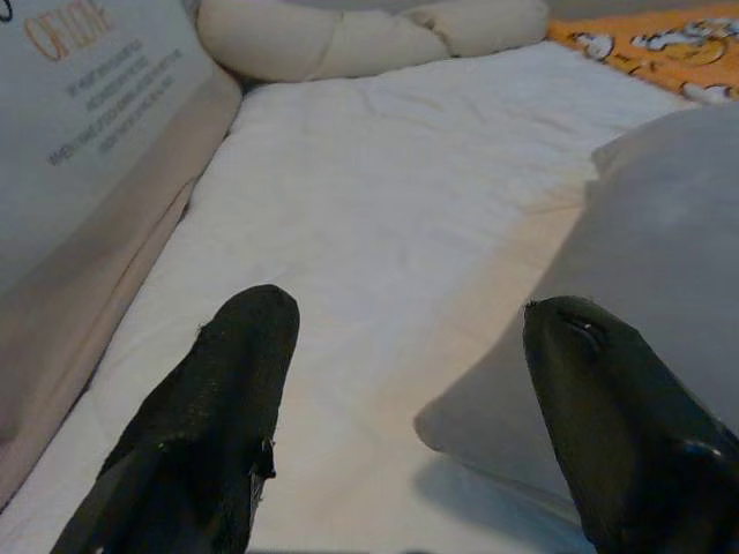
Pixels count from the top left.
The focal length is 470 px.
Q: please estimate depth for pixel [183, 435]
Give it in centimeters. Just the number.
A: 5.9
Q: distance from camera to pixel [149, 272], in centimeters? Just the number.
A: 49.6
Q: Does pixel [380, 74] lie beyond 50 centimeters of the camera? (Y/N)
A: Y
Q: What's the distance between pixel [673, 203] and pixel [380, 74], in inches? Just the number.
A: 32.6
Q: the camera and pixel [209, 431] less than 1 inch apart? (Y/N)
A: N
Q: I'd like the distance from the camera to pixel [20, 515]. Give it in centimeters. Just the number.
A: 29.7
